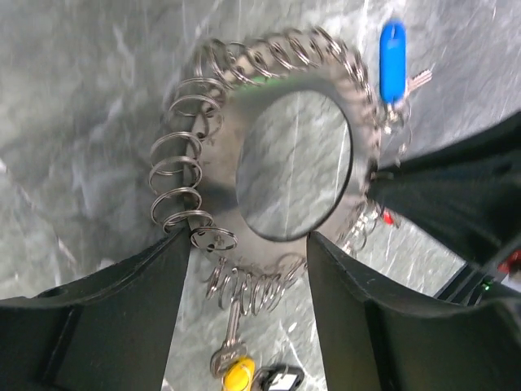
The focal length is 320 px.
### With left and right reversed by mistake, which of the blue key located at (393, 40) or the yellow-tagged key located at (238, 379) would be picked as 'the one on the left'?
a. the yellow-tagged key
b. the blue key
b.

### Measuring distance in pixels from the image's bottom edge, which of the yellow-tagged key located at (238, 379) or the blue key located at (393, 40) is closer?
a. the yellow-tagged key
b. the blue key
a.

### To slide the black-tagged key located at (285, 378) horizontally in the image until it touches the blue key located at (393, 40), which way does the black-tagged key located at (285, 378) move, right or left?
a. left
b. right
b.

